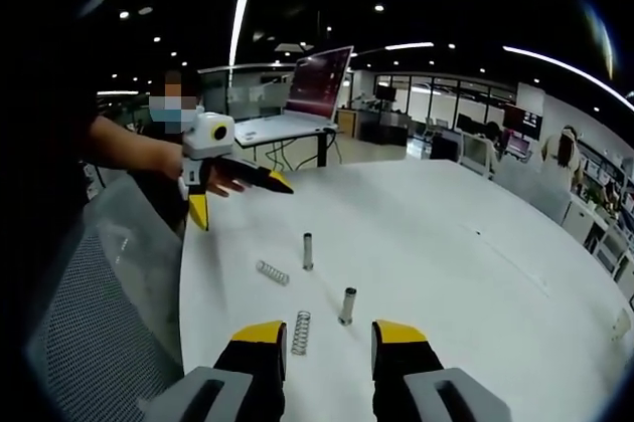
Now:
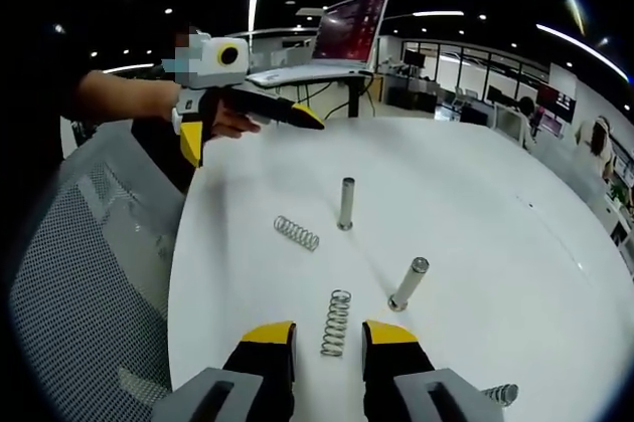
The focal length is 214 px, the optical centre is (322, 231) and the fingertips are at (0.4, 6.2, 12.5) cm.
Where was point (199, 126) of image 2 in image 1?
[203, 198]
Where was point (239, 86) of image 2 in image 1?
[227, 156]
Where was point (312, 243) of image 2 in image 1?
[284, 280]
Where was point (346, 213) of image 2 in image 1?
[308, 258]
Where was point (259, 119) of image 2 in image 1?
[242, 182]
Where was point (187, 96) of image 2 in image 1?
[189, 167]
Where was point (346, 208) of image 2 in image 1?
[307, 254]
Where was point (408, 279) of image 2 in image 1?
[346, 302]
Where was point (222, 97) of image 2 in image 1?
[214, 164]
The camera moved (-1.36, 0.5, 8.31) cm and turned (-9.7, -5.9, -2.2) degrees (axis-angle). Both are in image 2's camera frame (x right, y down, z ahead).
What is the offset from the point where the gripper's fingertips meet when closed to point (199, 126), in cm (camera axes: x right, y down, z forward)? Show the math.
In image 1: (203, 198)
Lens distortion: too large to triangulate
Estimated depth ≈ 14.2 cm
Right of the camera ≈ -10.3 cm
Down from the camera ≈ -8.8 cm
From the fingertips = (right, down, depth) − fingertips = (-10.3, -8.8, 14.2) − (0.4, 6.2, 12.5) = (-10.7, -15.0, 1.7) cm
Between the fingers? no
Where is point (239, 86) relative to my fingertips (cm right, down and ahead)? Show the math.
In image 1: (227, 156)
Lens distortion: too large to triangulate
Estimated depth ≈ 19.0 cm
Right of the camera ≈ -9.5 cm
Down from the camera ≈ -16.5 cm
From the fingertips = (right, down, depth) − fingertips = (-9.5, -16.5, 19.0) − (0.4, 6.2, 12.5) = (-9.9, -22.7, 6.5) cm
Between the fingers? no
